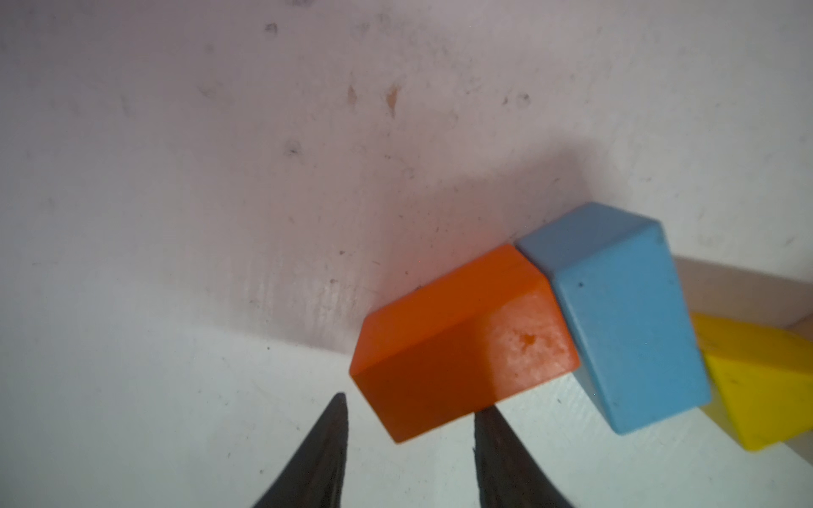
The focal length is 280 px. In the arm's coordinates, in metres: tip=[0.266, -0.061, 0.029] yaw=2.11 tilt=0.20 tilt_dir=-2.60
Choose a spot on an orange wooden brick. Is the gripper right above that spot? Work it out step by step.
Orange wooden brick: at (443, 347)
Spot straight below the gripper: (408, 410)
Gap right in the picture ≈ 0.009 m
Gap up in the picture ≈ 0.029 m
Picture right, in the arm's axes = (cos(yaw), sin(yaw)) = (cos(2.11), sin(2.11)) = (-0.513, 0.858)
Picture up, in the arm's axes = (-sin(yaw), cos(yaw)) = (-0.858, -0.513)
Move = gap right * picture right + gap up * picture up = 0.009 * (-0.513, 0.858) + 0.029 * (-0.858, -0.513) = (-0.029, -0.007) m
New position = tip + move = (0.266, -0.061) + (-0.029, -0.007) = (0.237, -0.068) m
Length of the move = sqrt((-0.029)^2 + (-0.007)^2) = 0.030 m
Lined up (within 0.02 m)? 0.030 >= 0.02, so no
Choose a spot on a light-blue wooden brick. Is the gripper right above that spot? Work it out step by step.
Light-blue wooden brick: at (625, 316)
Spot straight below the gripper: (408, 410)
Gap right in the picture ≈ 0.057 m
Gap up in the picture ≈ 0.037 m
Picture right, in the arm's axes = (cos(yaw), sin(yaw)) = (cos(2.11), sin(2.11)) = (-0.513, 0.858)
Picture up, in the arm's axes = (-sin(yaw), cos(yaw)) = (-0.858, -0.513)
Move = gap right * picture right + gap up * picture up = 0.057 * (-0.513, 0.858) + 0.037 * (-0.858, -0.513) = (-0.061, 0.030) m
New position = tip + move = (0.266, -0.061) + (-0.061, 0.030) = (0.205, -0.031) m
Length of the move = sqrt((-0.061)^2 + 0.030^2) = 0.068 m
Lined up (within 0.02 m)? 0.068 >= 0.02, so no
